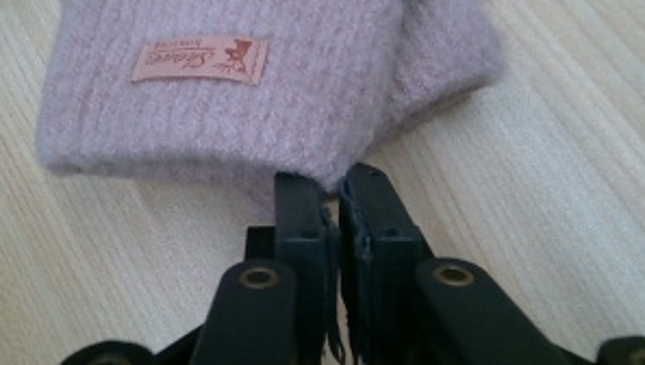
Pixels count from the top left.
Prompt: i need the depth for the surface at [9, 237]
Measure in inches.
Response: 5.2

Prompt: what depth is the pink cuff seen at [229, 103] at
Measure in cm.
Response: 10.5

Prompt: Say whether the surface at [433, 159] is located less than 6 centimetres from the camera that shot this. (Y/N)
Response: N

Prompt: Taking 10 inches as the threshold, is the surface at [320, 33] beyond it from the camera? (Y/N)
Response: N

